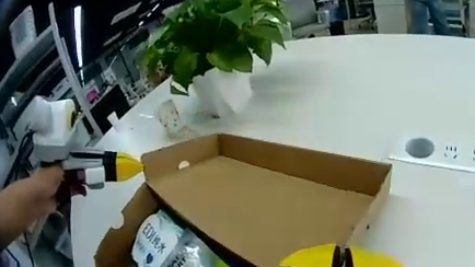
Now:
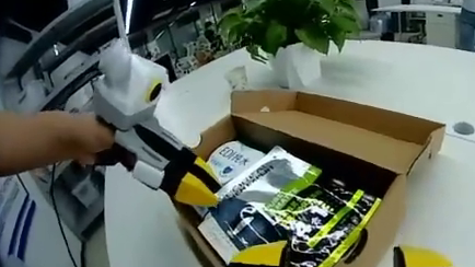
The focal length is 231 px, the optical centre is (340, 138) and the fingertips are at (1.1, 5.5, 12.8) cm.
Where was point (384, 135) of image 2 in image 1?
[324, 184]
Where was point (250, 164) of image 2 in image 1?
[166, 253]
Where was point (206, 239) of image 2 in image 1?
out of view
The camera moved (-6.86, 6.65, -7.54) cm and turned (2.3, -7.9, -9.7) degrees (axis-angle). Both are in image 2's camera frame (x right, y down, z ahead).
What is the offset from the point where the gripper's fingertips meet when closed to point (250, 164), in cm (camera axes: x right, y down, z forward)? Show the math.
Same point in image 1: (166, 253)
Lens distortion: too large to triangulate
Depth by eye ~ 27.0 cm
Right of the camera ~ -11.2 cm
Down from the camera ~ 3.3 cm
Offset = (right, down, depth) - fingertips = (-11.2, 3.3, 27.0) - (1.1, 5.5, 12.8) = (-12.3, -2.2, 14.2) cm
Between the fingers? no
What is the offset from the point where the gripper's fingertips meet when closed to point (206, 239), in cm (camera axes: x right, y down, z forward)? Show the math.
Same point in image 1: out of view, so can't triangulate
Depth by eye ~ 18.1 cm
Right of the camera ~ -13.0 cm
Down from the camera ~ 9.8 cm
Offset = (right, down, depth) - fingertips = (-13.0, 9.8, 18.1) - (1.1, 5.5, 12.8) = (-14.1, 4.3, 5.3) cm
Between the fingers? no
